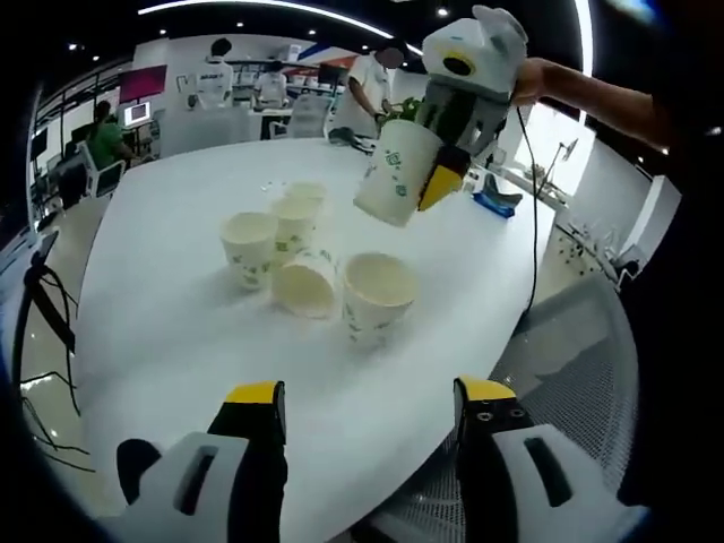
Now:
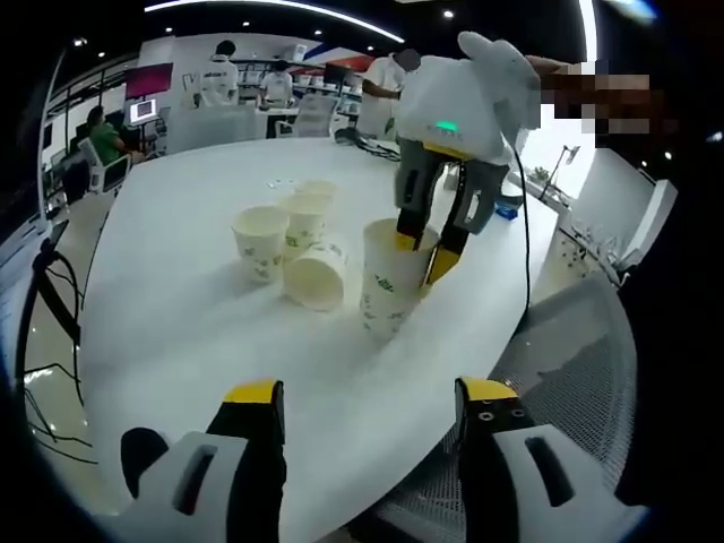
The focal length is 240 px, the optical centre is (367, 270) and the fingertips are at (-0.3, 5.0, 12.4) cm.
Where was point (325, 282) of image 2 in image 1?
[315, 289]
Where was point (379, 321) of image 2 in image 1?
[365, 333]
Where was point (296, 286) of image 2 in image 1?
[286, 293]
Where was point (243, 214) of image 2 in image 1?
[231, 221]
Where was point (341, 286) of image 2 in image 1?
[331, 293]
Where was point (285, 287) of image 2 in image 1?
[275, 295]
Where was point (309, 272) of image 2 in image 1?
[298, 279]
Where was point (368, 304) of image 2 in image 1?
[352, 317]
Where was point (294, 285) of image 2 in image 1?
[284, 292]
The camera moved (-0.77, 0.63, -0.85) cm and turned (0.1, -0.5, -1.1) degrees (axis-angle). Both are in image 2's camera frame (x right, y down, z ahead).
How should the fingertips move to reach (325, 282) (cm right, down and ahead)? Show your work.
Same point in image 1: (315, 289)
Lens distortion: small
Without the rotation = (315, 289) rotated by (-0.1, 0.5, 1.1) degrees = (317, 288)
Disparity in x = 317 - 325 = -8 px, too small to triangulate
Depth ≈ 26.7 cm
Right of the camera = (x - centre x) · depth / focal length = (325 - 367) · 26.7 / 240 = -4.7 cm
Down from the camera = (y - centre y) · depth / focal length = (282 - 270) · 26.7 / 240 = 1.3 cm
Offset = (right, down, depth) - fingertips = (-4.7, 1.3, 26.7) - (-0.3, 5.0, 12.4) = (-4.4, -3.7, 14.3) cm
If I closed now, would that point be between the fingertips? no
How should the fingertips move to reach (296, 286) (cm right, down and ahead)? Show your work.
Same point in image 1: (286, 293)
Lens distortion: small
Without the rotation = (286, 293) rotated by (-0.1, 0.5, 1.1) degrees = (288, 292)
Disparity in x = 288 - 296 = -8 px, too small to triangulate
Depth ≈ 27.4 cm
Right of the camera ≈ -8.4 cm
Down from the camera ≈ 2.0 cm
Offset = (right, down, depth) - fingertips = (-8.4, 2.0, 27.4) - (-0.3, 5.0, 12.4) = (-8.1, -3.0, 15.0) cm
If I closed now, would that point be between the fingertips? no
